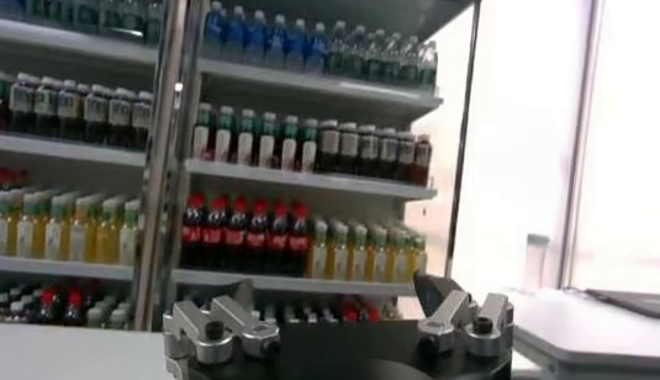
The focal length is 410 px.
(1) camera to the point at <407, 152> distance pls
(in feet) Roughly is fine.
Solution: 5
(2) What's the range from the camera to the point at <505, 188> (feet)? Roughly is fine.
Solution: 7
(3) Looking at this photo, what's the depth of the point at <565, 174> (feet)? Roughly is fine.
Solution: 7
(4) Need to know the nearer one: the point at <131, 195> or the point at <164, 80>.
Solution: point at <164, 80>
